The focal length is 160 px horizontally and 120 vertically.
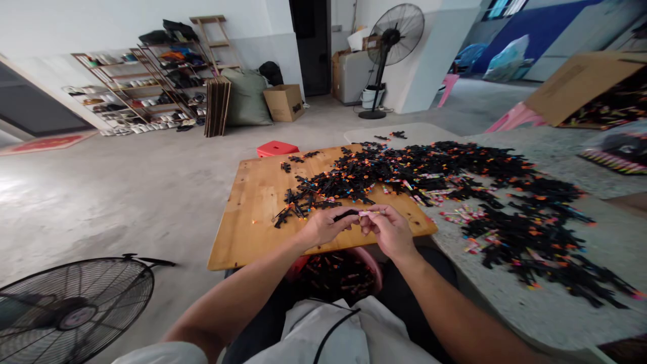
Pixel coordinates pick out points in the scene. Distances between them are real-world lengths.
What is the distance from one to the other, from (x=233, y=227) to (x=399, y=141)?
1022 millimetres

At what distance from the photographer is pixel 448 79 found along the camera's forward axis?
224.1 centimetres

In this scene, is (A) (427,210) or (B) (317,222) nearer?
(B) (317,222)

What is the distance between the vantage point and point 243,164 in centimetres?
86.0

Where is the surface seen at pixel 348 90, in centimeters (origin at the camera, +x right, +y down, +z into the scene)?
(58.8, -230.5, 295.6)

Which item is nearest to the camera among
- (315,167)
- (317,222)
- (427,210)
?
(317,222)

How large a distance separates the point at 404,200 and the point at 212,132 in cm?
289.0

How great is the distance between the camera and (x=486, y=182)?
64.7 cm

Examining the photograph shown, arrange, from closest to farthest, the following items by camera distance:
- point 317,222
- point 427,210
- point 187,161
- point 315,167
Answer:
point 317,222, point 427,210, point 315,167, point 187,161

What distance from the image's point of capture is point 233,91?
245.1 cm

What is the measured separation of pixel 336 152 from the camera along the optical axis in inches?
33.80

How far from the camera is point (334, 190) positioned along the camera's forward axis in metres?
0.603

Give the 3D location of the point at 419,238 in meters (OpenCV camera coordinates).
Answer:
(0.307, 0.214, 0.474)

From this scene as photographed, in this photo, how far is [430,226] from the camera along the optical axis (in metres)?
0.492

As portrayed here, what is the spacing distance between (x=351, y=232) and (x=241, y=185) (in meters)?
0.531

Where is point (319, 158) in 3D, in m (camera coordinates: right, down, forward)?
(0.020, -0.179, 0.828)

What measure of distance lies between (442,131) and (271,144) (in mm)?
1257

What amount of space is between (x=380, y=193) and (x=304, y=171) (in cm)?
35.7

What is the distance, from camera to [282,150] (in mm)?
1215

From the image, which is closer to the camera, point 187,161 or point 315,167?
point 315,167

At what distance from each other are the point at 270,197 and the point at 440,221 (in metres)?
0.600

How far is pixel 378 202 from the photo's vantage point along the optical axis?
0.585 metres
